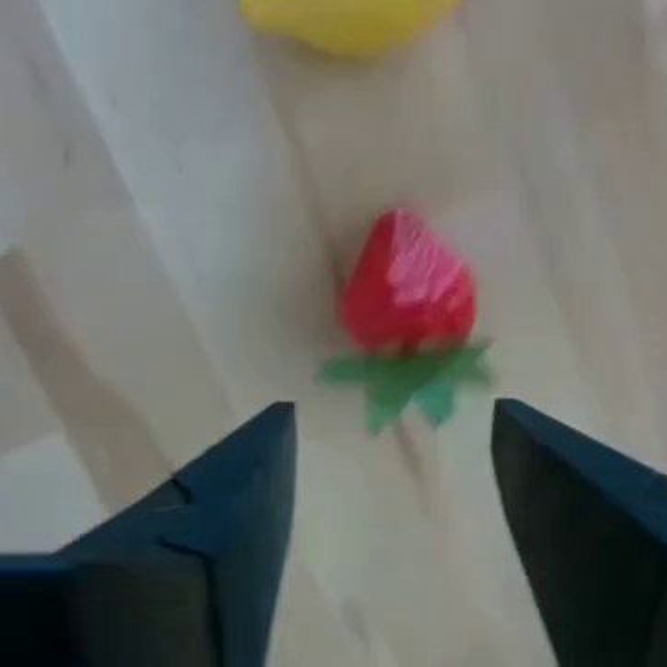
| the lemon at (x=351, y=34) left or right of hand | left |
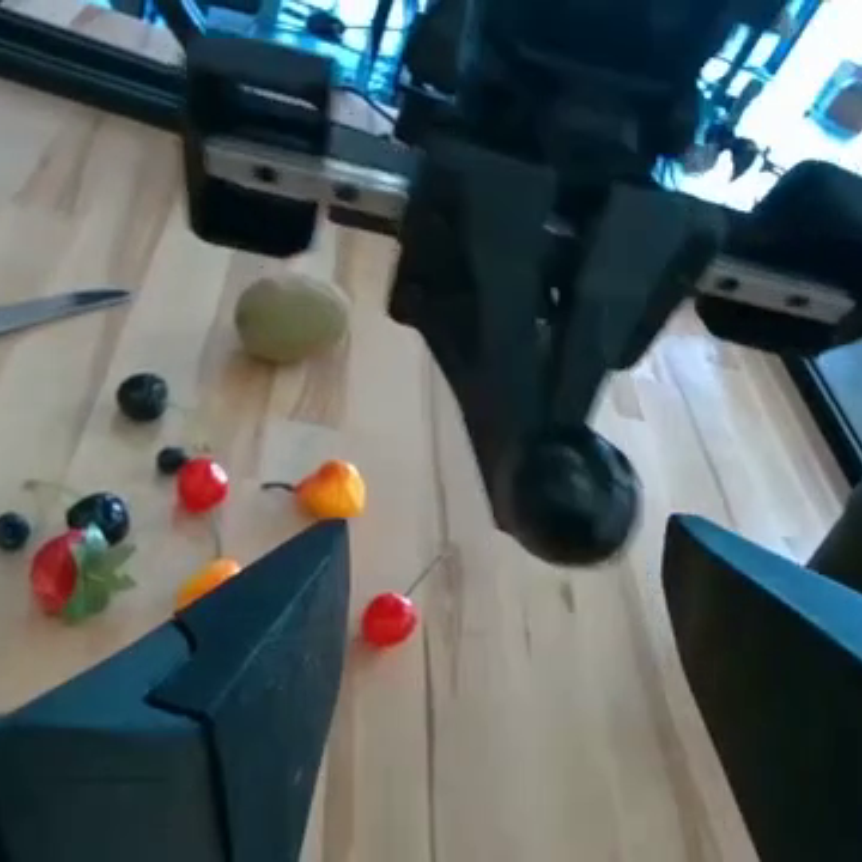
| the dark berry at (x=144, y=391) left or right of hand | left |
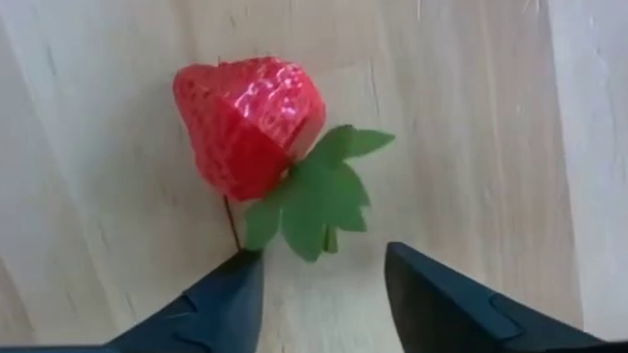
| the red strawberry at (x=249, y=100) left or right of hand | left |
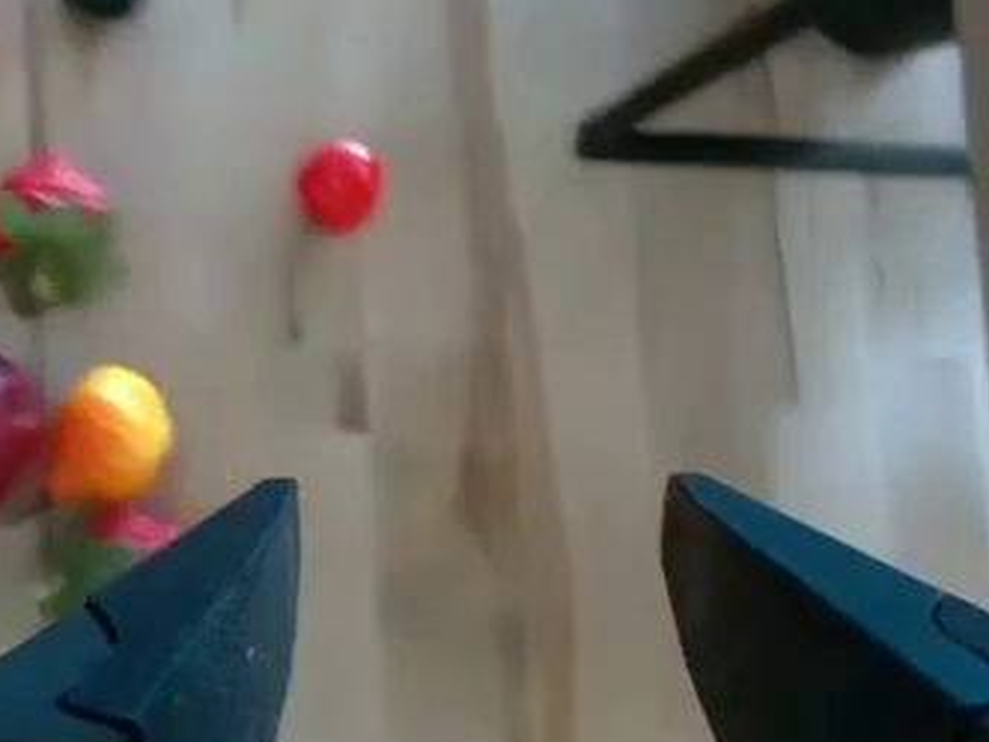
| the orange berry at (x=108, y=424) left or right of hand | left |
